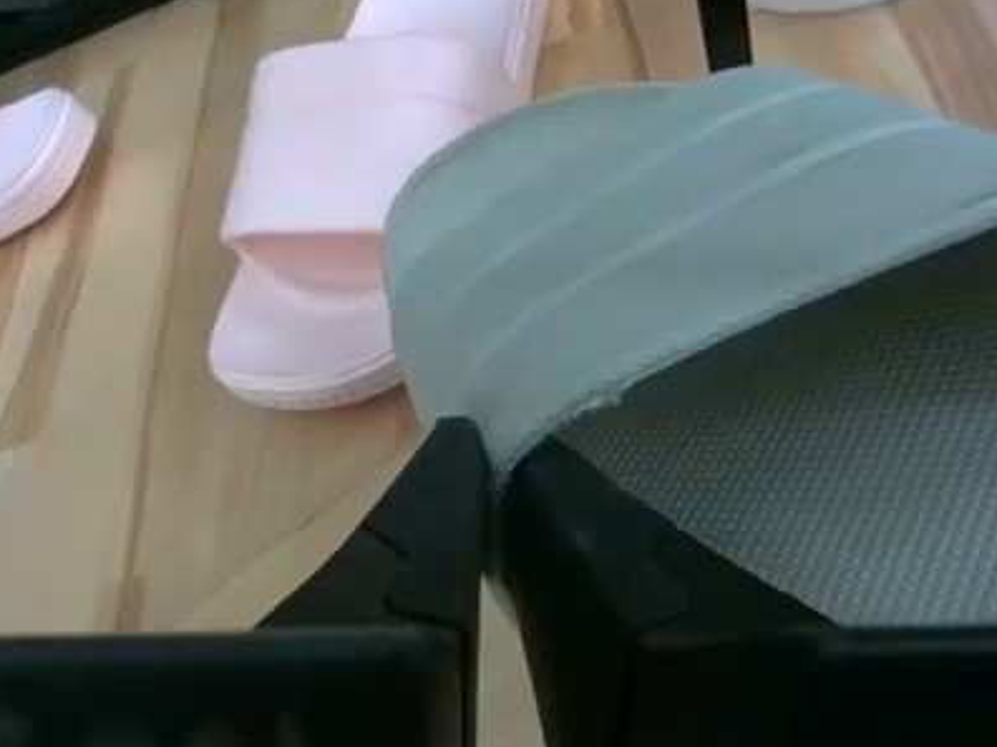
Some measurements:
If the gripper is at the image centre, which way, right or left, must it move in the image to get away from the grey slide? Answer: left
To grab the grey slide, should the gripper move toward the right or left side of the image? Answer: right
